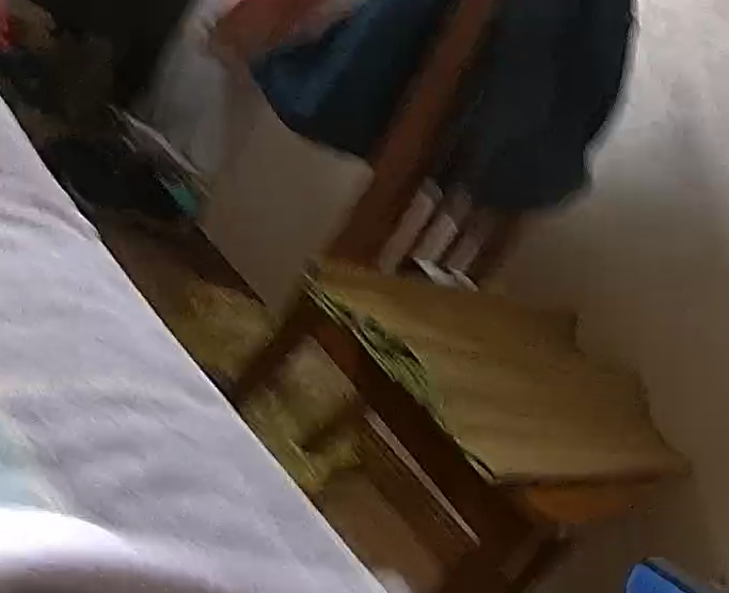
* **depth of the surface at (609,177):** 118.9 cm.
* **the surface at (584,396) observed depth:** 98.3 cm.
* **distance camera to the surface at (601,277):** 118.2 cm.
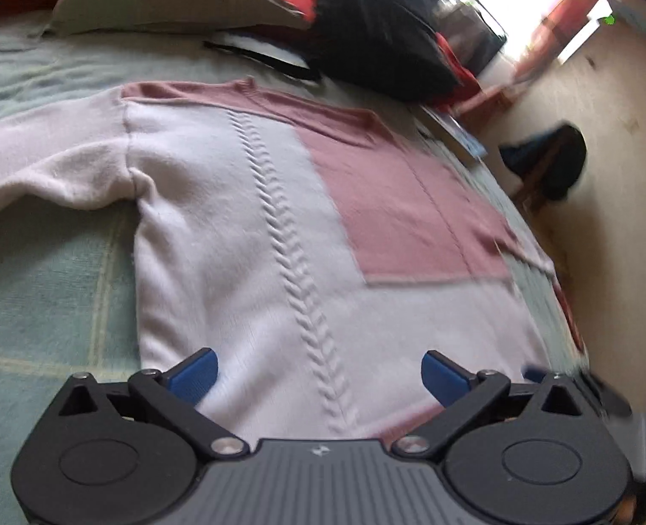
* **depth of the surface at (572,312):** 126.0 cm.
* **the surface at (213,263) observed depth:** 17.1 cm.
* **distance camera to the surface at (257,204):** 21.7 cm.
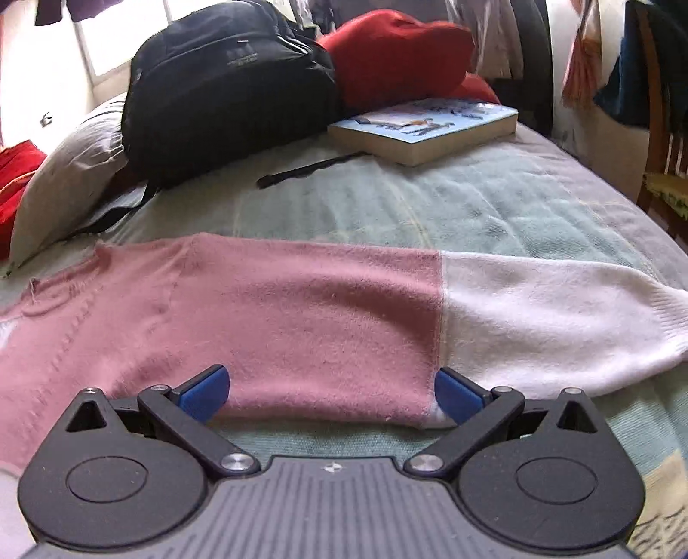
* **depth of the surface at (507,96):** 122.0 cm.
* **the surface at (600,219) observed depth:** 21.3 cm.
* **distance camera to the surface at (136,131):** 33.2 cm.
